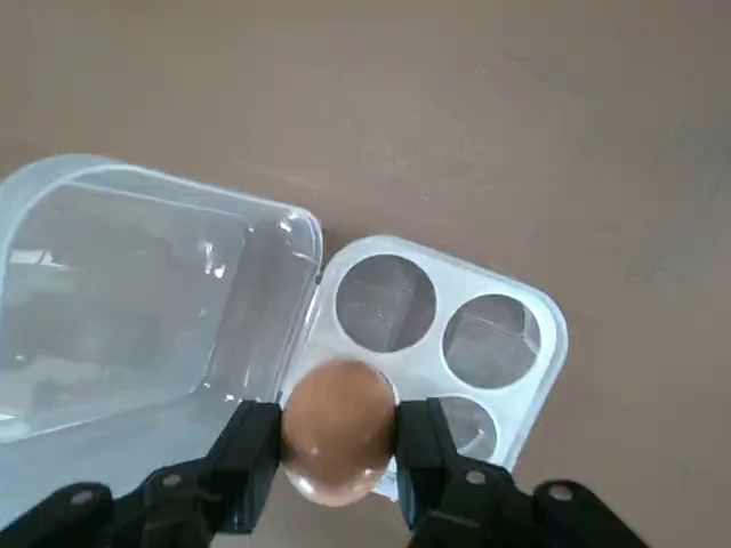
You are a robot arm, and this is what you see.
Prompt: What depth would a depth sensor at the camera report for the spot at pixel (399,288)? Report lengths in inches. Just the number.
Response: 7.5

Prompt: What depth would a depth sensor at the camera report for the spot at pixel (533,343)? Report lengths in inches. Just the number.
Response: 7.5

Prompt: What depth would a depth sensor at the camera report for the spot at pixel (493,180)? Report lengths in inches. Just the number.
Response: 7.9

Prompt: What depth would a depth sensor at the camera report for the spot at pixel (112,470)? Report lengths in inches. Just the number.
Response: 5.3

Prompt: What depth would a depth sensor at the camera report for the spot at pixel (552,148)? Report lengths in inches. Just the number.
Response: 7.8

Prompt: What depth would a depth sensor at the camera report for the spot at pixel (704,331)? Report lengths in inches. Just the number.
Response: 8.4

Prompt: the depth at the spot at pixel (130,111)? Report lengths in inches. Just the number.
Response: 7.6

